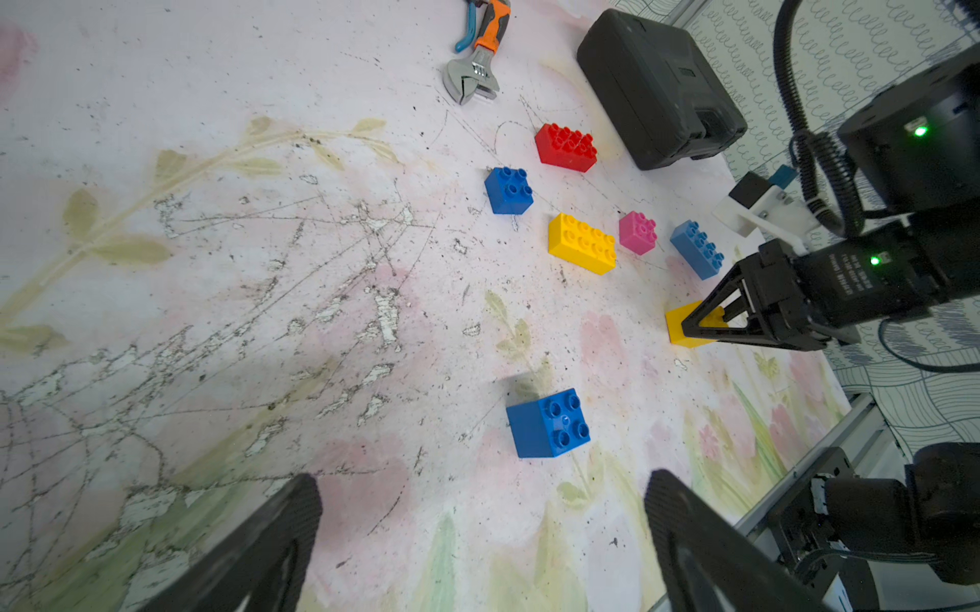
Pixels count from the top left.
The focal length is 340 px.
Give me the direct distance from the pink brick at (638, 232) to the lone blue brick at (547, 422). Answer in centimetres. -> Approx. 23.7 centimetres
Roughly how long would you say the lone blue brick at (547, 422) is? Answer in centimetres. -> Approx. 4.8 centimetres
What distance is there between the small yellow brick at (675, 319) and the light blue oblong brick at (695, 249)? Answer in centimetres. -> Approx. 10.7 centimetres
How far into the scene is the pink brick at (638, 232), counting from the camera? Answer in centimetres. -> Approx. 35.8 centimetres
Estimate the distance from the camera to the small yellow brick at (675, 319). Answer in centimetres. -> Approx. 35.6 centimetres
Which one is more distant from the lens: the light blue oblong brick at (695, 249) or the lone blue brick at (547, 422)? -> The light blue oblong brick
